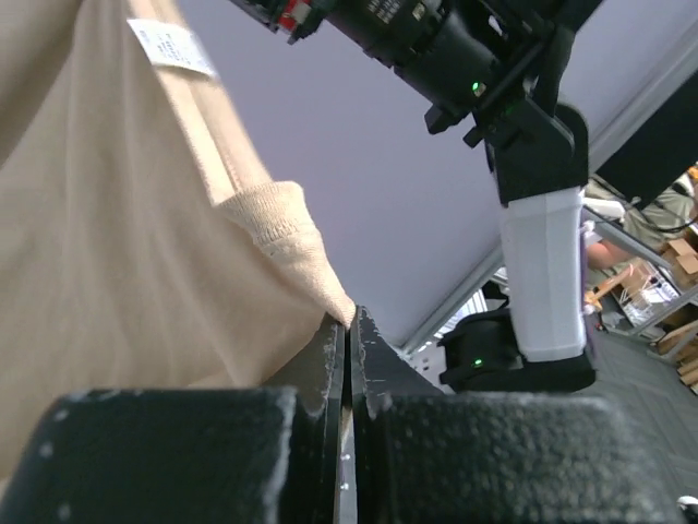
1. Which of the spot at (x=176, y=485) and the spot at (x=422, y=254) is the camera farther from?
the spot at (x=422, y=254)
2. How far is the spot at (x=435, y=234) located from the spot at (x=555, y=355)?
15.0in
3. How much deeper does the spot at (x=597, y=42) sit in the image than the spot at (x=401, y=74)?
10.7in
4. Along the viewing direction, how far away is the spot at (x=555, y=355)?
14.9in
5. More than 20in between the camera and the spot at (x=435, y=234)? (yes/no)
yes
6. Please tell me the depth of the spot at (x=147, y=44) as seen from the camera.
5.3in
